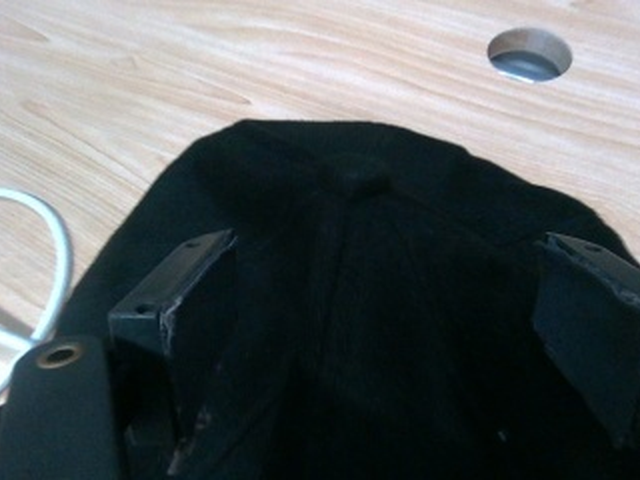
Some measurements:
<question>How far is pixel (567,185) from me, looking through this camera? Say it as you would aloud.</question>
<answer>Twenty-two centimetres.</answer>
<question>How far back from the lens is pixel (351,49)? Say it as you would aloud.</question>
<answer>Twenty-nine centimetres.</answer>
<question>Give me the range from the camera to pixel (231,89). Say it as you would aloud.</question>
<answer>Twenty-eight centimetres.</answer>
<question>Let me know the depth of pixel (475,93). Say it as you would aloud.</question>
<answer>Twenty-five centimetres.</answer>
